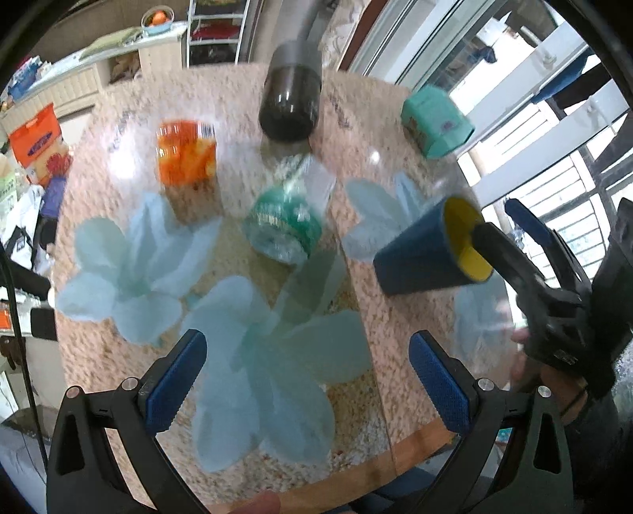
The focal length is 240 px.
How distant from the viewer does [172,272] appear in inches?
7.78

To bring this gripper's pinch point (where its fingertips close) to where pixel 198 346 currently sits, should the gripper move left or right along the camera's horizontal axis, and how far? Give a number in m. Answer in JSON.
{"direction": "left", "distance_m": 0.052}

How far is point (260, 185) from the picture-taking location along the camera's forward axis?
24.8 centimetres

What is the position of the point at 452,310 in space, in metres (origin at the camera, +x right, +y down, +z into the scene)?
(0.190, 0.064, 0.283)

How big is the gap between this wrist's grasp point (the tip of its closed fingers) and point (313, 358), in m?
0.101

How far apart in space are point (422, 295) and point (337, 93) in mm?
349

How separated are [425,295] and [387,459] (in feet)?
0.679

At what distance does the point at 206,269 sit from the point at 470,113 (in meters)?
0.910

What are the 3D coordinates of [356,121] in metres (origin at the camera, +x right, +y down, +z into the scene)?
(0.070, -0.221, 0.328)

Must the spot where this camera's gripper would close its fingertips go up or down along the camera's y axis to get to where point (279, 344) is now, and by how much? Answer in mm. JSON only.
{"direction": "down", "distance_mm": 39}

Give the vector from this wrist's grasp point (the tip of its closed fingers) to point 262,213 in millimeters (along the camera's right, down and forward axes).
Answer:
(-36, -71, 46)

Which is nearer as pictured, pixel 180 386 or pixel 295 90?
pixel 180 386

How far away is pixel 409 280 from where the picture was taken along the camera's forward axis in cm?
20.7

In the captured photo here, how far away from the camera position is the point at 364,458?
0.196 m

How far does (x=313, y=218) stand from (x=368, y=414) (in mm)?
204

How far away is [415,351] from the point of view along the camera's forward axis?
4.07 inches

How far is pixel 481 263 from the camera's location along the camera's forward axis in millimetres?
174

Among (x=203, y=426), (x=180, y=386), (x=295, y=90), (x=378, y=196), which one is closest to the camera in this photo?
(x=180, y=386)

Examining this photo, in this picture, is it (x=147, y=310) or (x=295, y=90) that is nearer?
(x=147, y=310)

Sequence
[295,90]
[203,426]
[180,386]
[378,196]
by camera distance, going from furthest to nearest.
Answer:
[378,196] > [295,90] > [203,426] > [180,386]

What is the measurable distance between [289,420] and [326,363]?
0.067 metres

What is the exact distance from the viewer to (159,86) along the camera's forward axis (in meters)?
0.246

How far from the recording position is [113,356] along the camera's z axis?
0.157 m

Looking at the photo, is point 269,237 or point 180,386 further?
point 269,237

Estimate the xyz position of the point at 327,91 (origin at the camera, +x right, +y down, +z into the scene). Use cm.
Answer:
(2.7, -28.7, 33.3)

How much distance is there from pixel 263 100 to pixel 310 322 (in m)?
0.245

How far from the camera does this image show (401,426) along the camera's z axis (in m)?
0.219
